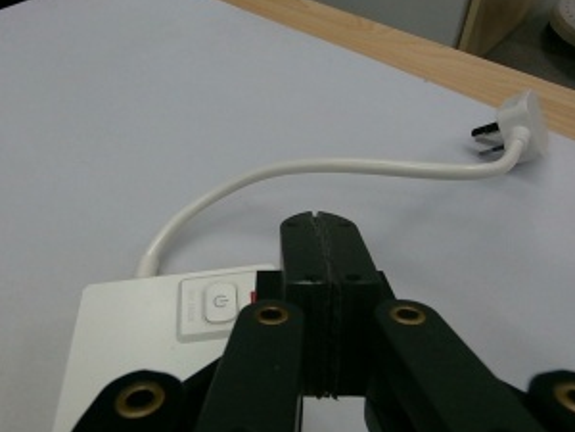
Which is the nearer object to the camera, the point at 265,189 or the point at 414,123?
the point at 265,189

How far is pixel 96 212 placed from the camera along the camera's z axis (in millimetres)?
237

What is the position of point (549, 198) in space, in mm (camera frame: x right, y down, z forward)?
(145, -9, 233)

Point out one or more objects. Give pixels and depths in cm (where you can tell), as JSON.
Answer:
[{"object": "power button", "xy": [219, 300], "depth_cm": 16.8}, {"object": "cable", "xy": [334, 168]}]

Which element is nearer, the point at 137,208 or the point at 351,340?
the point at 351,340

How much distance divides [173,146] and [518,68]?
1517 mm

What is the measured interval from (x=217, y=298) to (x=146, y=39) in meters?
0.299

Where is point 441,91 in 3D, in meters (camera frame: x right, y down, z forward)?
(0.111, -0.090, 0.304)

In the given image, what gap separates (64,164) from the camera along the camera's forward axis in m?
0.266

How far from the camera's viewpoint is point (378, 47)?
38.6 centimetres

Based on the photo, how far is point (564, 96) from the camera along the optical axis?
33.0 cm

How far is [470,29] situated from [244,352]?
145.0 centimetres

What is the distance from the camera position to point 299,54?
346 millimetres

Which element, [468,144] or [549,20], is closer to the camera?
[468,144]

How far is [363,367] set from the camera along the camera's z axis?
0.078m

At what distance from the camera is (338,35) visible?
402 millimetres

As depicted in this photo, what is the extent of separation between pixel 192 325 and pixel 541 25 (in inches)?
76.40

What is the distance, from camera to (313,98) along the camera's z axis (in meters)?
0.304
